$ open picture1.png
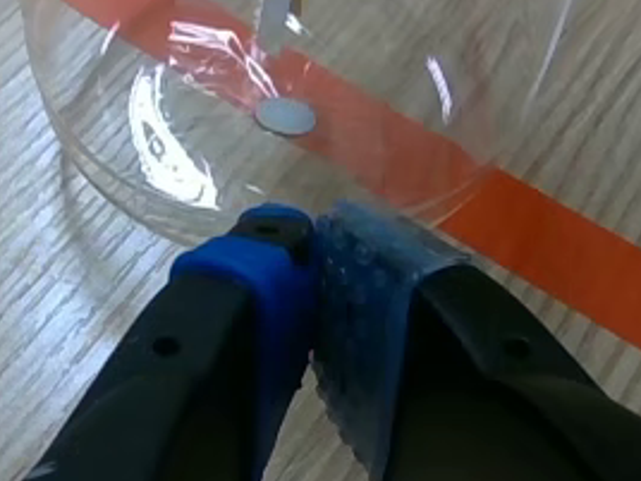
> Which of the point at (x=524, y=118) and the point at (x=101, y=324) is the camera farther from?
The point at (x=524, y=118).
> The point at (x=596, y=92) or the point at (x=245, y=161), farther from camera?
The point at (x=596, y=92).
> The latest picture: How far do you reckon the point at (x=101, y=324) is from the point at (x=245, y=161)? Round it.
~4cm.
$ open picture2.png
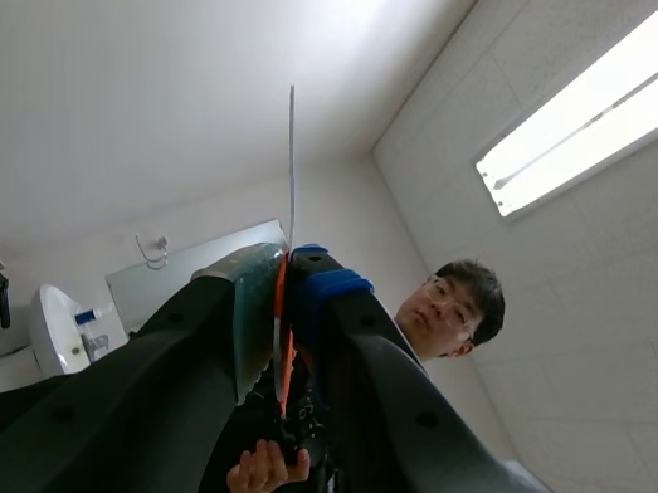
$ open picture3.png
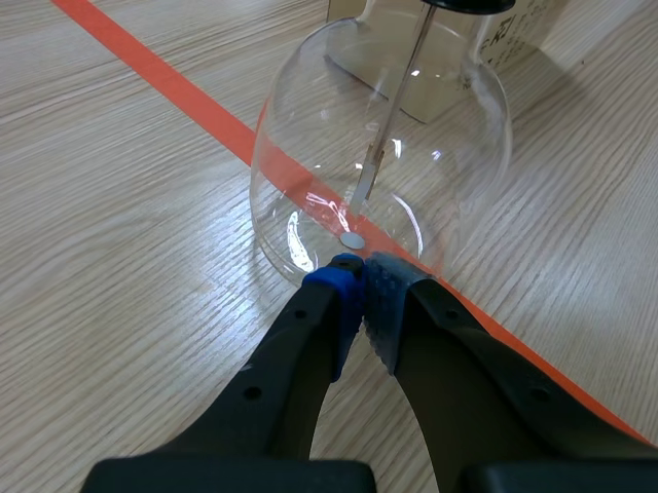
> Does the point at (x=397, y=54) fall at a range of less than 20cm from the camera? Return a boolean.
True
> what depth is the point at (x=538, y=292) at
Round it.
~20cm.
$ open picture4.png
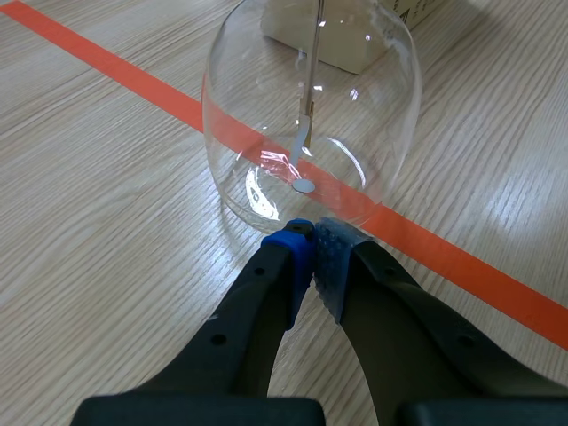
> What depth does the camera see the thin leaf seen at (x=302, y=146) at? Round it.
~20cm.
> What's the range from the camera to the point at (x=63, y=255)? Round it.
~17cm.
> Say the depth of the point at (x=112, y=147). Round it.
~21cm.
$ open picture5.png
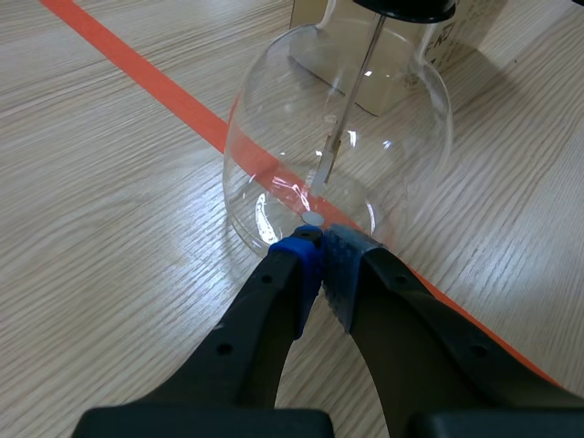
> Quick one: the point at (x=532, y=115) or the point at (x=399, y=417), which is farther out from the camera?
The point at (x=532, y=115).
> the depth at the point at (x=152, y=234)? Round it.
~18cm.
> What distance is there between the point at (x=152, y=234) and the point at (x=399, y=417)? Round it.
~14cm.
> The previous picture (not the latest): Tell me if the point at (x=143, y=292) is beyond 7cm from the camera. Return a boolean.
True
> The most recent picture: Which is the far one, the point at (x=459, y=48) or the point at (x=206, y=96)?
The point at (x=459, y=48).
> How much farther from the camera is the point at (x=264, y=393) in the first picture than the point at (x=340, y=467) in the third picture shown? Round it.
7cm.
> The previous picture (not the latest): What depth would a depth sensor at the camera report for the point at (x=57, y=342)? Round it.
~15cm.
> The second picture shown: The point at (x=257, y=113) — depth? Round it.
~193cm.
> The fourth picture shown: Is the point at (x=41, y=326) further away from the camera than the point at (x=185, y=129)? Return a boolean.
False
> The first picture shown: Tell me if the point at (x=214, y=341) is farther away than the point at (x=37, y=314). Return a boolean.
False
